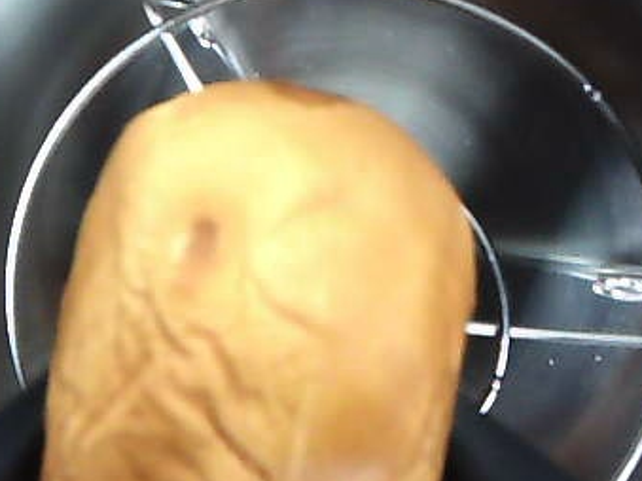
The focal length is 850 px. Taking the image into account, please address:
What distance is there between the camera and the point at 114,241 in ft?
0.275

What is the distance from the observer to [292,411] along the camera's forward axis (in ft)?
0.264

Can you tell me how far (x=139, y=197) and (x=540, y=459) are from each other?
0.170 ft

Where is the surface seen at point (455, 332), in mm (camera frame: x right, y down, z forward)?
(14, 9, 91)

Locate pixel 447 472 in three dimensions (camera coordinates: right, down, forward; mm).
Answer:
(14, 25, 98)

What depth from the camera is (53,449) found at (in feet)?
0.287

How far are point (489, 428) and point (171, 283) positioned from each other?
0.043m

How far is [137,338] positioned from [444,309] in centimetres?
3.1

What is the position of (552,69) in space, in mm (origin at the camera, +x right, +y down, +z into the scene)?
(43, -32, 164)

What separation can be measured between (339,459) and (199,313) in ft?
0.062

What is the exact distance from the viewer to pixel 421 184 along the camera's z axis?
91 mm

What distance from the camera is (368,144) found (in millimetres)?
88

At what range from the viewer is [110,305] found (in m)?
0.083

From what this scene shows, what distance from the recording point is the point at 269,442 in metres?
0.080

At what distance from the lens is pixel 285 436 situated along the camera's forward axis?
0.264 ft

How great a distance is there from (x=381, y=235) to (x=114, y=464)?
3.4 centimetres

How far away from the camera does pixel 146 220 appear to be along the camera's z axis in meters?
0.082
